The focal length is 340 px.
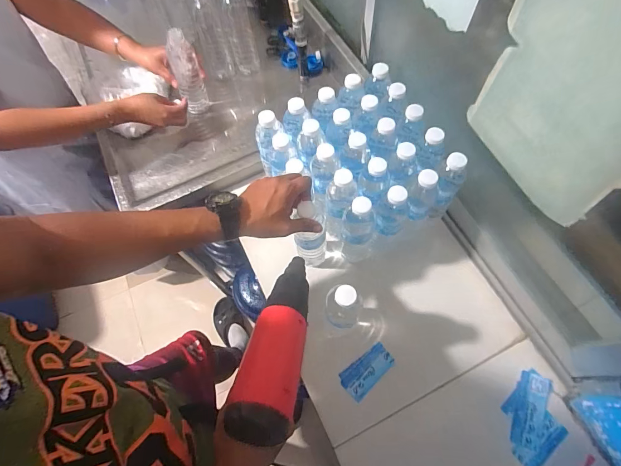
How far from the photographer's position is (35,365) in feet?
0.95

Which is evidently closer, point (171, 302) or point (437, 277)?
point (437, 277)

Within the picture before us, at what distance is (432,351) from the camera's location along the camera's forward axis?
2.172 feet

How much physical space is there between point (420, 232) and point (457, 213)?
8.7 centimetres

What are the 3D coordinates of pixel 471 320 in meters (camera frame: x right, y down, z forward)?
(0.324, 0.175, 0.688)

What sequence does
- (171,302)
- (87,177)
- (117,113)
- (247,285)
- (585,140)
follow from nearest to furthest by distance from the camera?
1. (585,140)
2. (117,113)
3. (87,177)
4. (247,285)
5. (171,302)

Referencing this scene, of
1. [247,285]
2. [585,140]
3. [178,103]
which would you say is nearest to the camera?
[585,140]

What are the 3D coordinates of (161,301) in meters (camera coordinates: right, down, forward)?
(-0.716, 0.328, 1.646)

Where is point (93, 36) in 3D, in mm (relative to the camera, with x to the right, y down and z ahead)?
(-497, -451, 788)

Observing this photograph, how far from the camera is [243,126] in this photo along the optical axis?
0.84 meters

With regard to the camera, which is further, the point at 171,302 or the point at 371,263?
the point at 171,302

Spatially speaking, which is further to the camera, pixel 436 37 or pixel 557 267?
pixel 557 267

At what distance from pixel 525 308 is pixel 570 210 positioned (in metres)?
0.25

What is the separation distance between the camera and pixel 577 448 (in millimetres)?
618

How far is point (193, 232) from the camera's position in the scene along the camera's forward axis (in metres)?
0.48

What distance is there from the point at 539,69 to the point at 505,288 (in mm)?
418

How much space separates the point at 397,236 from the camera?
0.74 metres

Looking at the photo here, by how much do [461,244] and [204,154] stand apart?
0.63 metres

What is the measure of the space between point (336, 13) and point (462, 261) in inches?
30.64

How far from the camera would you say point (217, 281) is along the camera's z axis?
1.49m

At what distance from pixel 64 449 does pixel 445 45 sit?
2.584 ft

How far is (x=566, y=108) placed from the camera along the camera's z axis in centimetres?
43.0

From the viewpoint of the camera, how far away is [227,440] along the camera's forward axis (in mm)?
419
